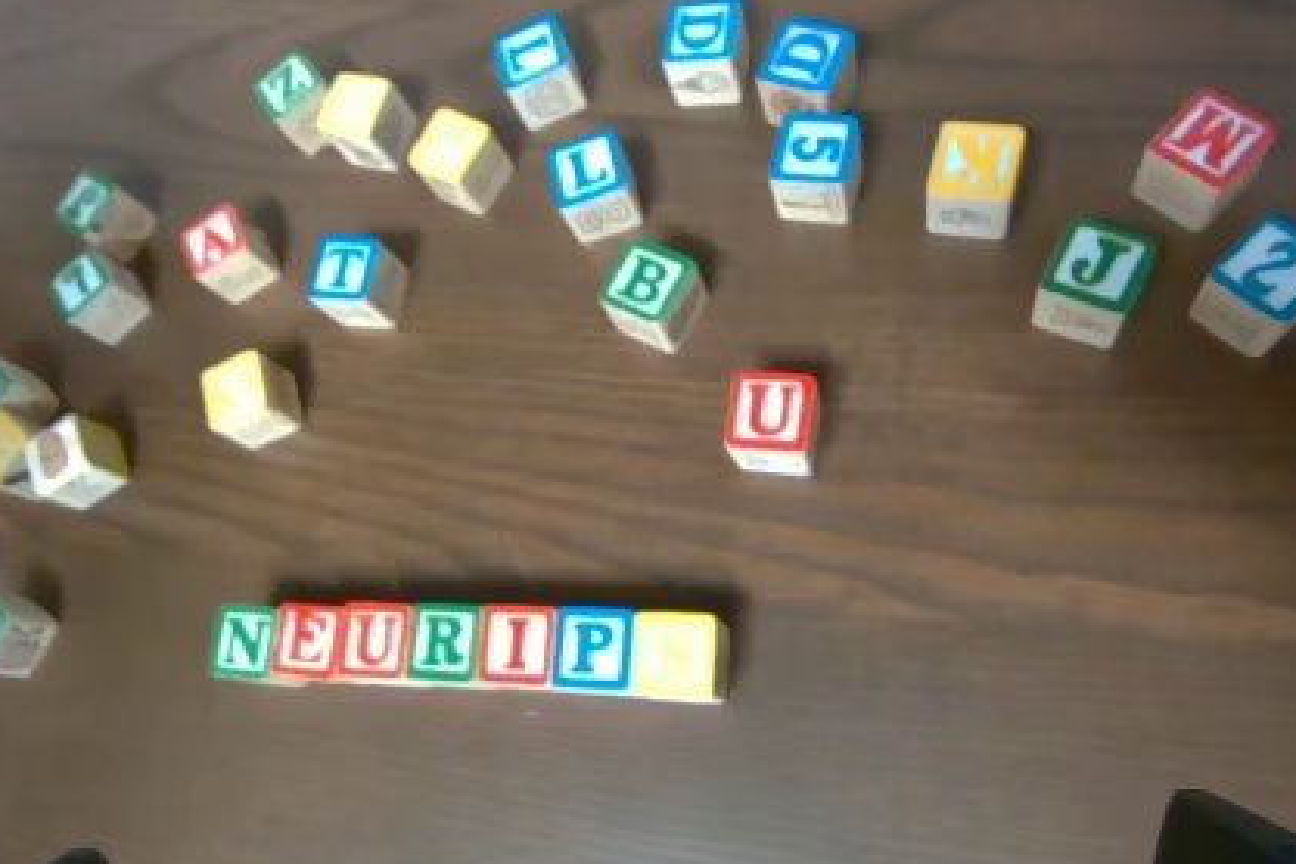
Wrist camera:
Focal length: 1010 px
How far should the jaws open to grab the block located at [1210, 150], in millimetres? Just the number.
34
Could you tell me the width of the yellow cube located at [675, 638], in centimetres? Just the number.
3.3
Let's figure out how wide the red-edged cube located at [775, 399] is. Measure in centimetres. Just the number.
3.2
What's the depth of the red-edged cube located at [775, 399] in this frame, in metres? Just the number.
0.371
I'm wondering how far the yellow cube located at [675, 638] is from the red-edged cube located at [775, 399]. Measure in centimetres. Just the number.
9.5
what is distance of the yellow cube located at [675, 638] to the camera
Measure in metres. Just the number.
0.362
